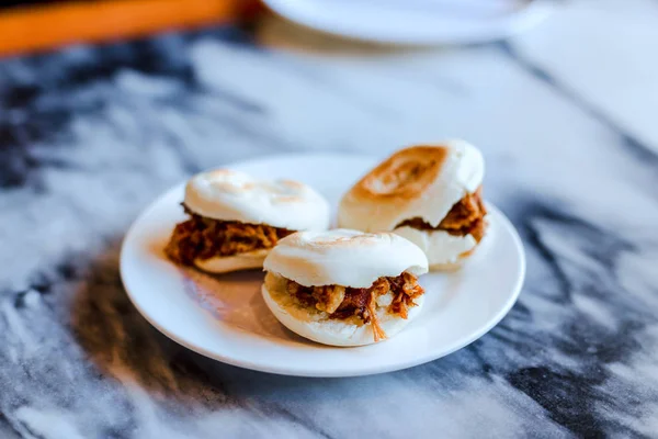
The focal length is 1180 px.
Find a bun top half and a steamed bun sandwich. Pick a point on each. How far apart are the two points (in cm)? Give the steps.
Bun top half: pixel (344, 258), depth: about 54.1 cm
Steamed bun sandwich: pixel (343, 284), depth: about 54.1 cm
Offset in the image plane: about 1.2 cm
Depth offset = 54.1 - 54.1 = 0.0 cm
Distance = sqrt(offset in the image plane^2 + depth offset^2) = sqrt(1.2^2 + 0.0^2) = 1.2 cm
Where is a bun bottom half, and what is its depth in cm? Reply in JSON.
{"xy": [322, 322], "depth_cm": 54.8}
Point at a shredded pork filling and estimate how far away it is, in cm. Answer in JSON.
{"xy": [361, 299], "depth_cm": 54.9}
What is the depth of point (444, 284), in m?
0.60
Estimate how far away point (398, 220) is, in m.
0.60
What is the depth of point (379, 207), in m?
0.61
